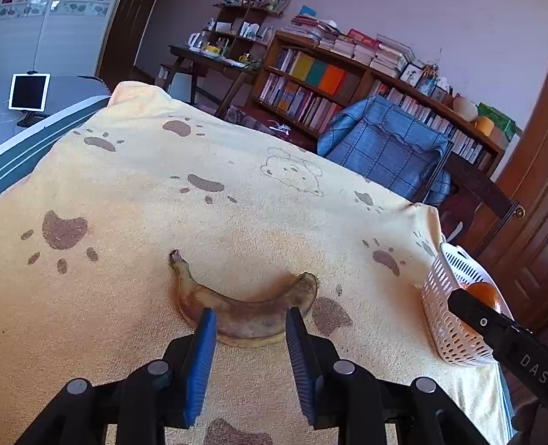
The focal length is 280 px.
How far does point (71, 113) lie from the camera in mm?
332

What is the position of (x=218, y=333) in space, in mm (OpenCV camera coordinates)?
(-33, 67, 154)

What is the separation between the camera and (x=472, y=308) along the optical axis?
146mm

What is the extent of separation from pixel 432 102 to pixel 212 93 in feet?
7.17

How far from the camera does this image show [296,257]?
0.874ft

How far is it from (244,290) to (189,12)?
4104mm

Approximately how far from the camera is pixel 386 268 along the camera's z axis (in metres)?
0.32

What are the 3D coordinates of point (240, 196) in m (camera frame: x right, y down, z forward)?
(-0.037, -0.029, 0.301)

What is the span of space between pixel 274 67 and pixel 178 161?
1.81m

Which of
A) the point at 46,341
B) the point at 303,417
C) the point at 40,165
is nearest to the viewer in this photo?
the point at 46,341

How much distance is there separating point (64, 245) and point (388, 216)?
46.7 cm

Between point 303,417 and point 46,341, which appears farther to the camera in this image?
point 303,417

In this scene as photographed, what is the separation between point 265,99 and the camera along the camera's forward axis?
1886 mm

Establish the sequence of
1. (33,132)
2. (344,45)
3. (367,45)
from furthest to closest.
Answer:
(344,45) → (367,45) → (33,132)

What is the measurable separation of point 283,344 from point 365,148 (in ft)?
3.95

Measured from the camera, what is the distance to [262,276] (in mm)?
231

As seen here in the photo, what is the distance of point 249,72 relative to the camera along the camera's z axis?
1810 mm

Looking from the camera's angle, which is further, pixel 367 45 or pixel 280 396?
pixel 367 45

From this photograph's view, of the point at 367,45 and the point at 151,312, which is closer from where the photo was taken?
the point at 151,312

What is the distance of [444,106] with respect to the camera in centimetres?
105.7

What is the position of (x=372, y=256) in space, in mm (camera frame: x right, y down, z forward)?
(125, 41, 329)

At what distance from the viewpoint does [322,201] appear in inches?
15.16

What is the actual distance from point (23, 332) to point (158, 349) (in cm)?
9.0
